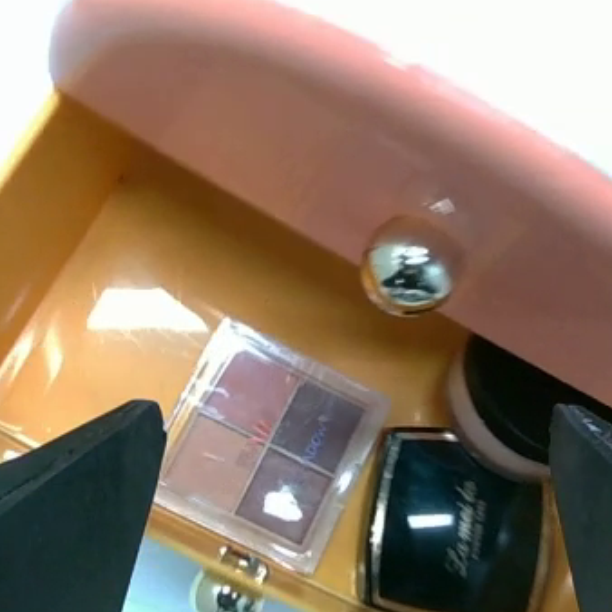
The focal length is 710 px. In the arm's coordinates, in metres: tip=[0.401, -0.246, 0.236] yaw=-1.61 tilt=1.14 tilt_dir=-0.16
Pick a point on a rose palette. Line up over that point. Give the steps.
Rose palette: pixel (263, 446)
Going straight down, the gripper lands at: (290, 459)
Gap right in the picture ≈ -0.009 m
Gap up in the picture ≈ 0.005 m
Picture right, in the arm's axes = (cos(yaw), sin(yaw)) = (cos(-1.61), sin(-1.61)) = (-0.039, -0.999)
Picture up, in the arm's axes = (-sin(yaw), cos(yaw)) = (0.999, -0.039)
Move = gap right * picture right + gap up * picture up = -0.009 * (-0.039, -0.999) + 0.005 * (0.999, -0.039) = (0.005, 0.009) m
New position = tip + move = (0.401, -0.246) + (0.005, 0.009) = (0.406, -0.237) m
Distance to move = sqrt(0.005^2 + 0.009^2) = 0.010 m
Already lined up (within 0.02 m)? 0.010 < 0.02, so yes
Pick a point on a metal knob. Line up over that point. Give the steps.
Metal knob: pixel (408, 267)
Going straight down, the gripper lands at: (290, 459)
Gap right in the picture ≈ 0.012 m
Gap up in the picture ≈ 0.034 m
Picture right, in the arm's axes = (cos(yaw), sin(yaw)) = (cos(-1.61), sin(-1.61)) = (-0.039, -0.999)
Picture up, in the arm's axes = (-sin(yaw), cos(yaw)) = (0.999, -0.039)
Move = gap right * picture right + gap up * picture up = 0.012 * (-0.039, -0.999) + 0.034 * (0.999, -0.039) = (0.033, -0.013) m
New position = tip + move = (0.401, -0.246) + (0.033, -0.013) = (0.434, -0.259) m
Distance to move = sqrt(0.033^2 + (-0.013)^2) = 0.035 m
Already lined up (within 0.02 m)? 0.035 >= 0.02, so no
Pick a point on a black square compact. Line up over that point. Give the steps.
Black square compact: pixel (457, 525)
Going straight down, the gripper lands at: (290, 459)
Gap right in the picture ≈ 0.057 m
Gap up in the picture ≈ -0.023 m
Picture right, in the arm's axes = (cos(yaw), sin(yaw)) = (cos(-1.61), sin(-1.61)) = (-0.039, -0.999)
Picture up, in the arm's axes = (-sin(yaw), cos(yaw)) = (0.999, -0.039)
Move = gap right * picture right + gap up * picture up = 0.057 * (-0.039, -0.999) + (-0.023) * (0.999, -0.039) = (-0.025, -0.056) m
New position = tip + move = (0.401, -0.246) + (-0.025, -0.056) = (0.376, -0.302) m
Distance to move = sqrt((-0.025)^2 + (-0.056)^2) = 0.061 m
Already lined up (within 0.02 m)? 0.061 >= 0.02, so no
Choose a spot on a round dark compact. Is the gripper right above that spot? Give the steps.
Round dark compact: pixel (515, 406)
Going straight down, the gripper lands at: (290, 459)
Gap right in the picture ≈ 0.067 m
Gap up in the picture ≈ 0.016 m
Picture right, in the arm's axes = (cos(yaw), sin(yaw)) = (cos(-1.61), sin(-1.61)) = (-0.039, -0.999)
Picture up, in the arm's axes = (-sin(yaw), cos(yaw)) = (0.999, -0.039)
Move = gap right * picture right + gap up * picture up = 0.067 * (-0.039, -0.999) + 0.016 * (0.999, -0.039) = (0.013, -0.068) m
New position = tip + move = (0.401, -0.246) + (0.013, -0.068) = (0.414, -0.314) m
Distance to move = sqrt(0.013^2 + (-0.068)^2) = 0.069 m
Lined up (within 0.02 m)? 0.069 >= 0.02, so no
